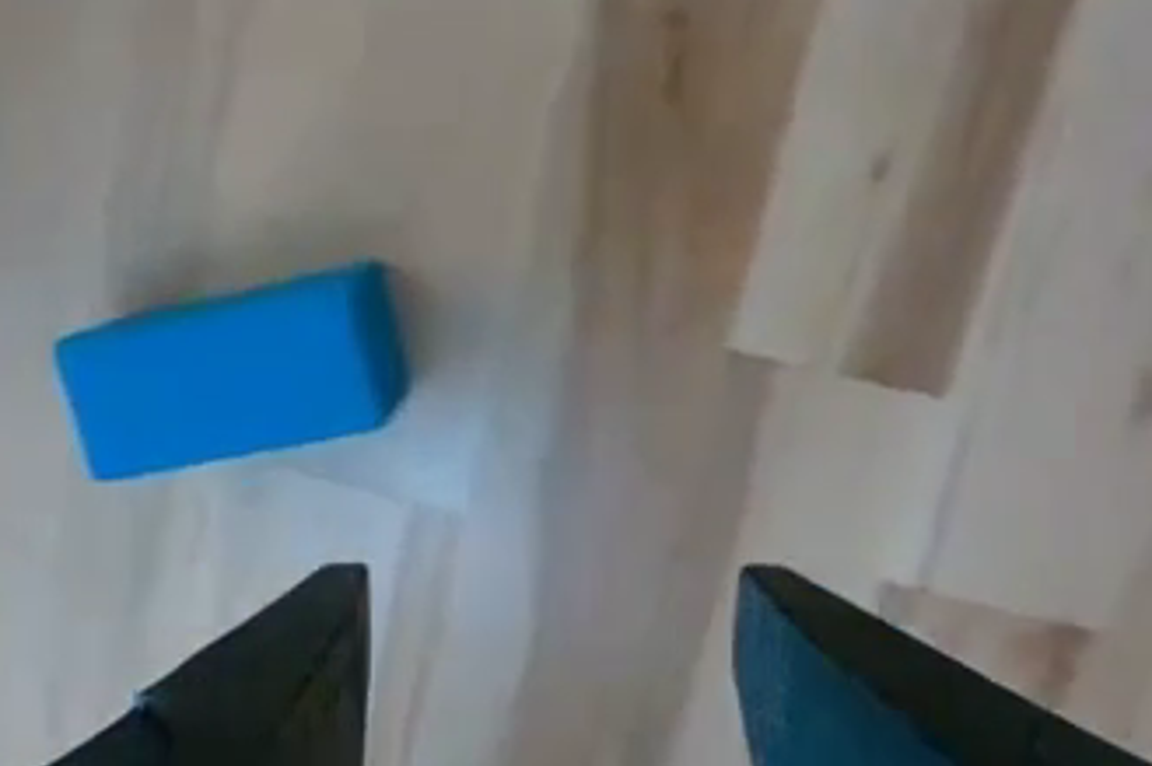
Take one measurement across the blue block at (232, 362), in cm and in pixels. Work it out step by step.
Real span ≈ 3.0 cm
Opposite edges: (217, 297), (254, 454)
Span in pixels = √((254 - 217)² + (454 - 297)²) = 161 px
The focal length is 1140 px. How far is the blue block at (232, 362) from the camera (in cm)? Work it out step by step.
Distance = focal length × real span / span in pixels = 1140 × 3.0 / 161 = 21.2 cm
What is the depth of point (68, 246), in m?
0.236
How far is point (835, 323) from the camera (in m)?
0.219
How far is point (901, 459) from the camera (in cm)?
22.5
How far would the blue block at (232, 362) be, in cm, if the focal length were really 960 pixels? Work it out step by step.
Distance = focal length × real span / span in pixels = 960 × 3.0 / 161 = 17.9 cm
